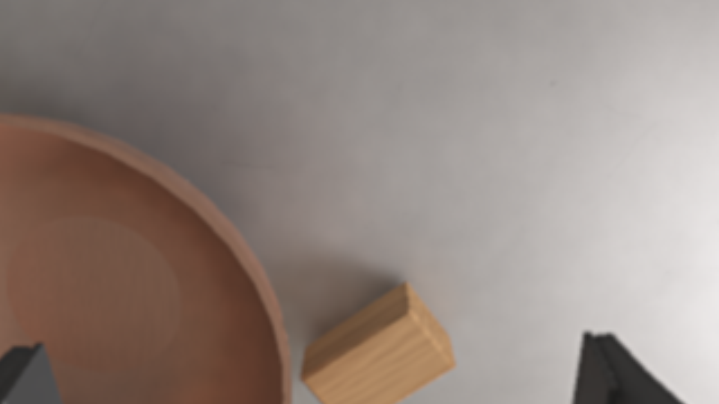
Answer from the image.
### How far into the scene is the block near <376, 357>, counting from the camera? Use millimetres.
291 mm

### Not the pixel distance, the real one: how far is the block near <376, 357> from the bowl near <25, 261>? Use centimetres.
15.6 cm

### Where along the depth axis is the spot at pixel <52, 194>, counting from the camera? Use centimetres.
29.7 cm

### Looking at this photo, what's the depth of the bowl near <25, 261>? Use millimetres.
309 mm

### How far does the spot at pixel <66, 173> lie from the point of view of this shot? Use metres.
0.287 m

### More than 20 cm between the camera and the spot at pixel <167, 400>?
yes

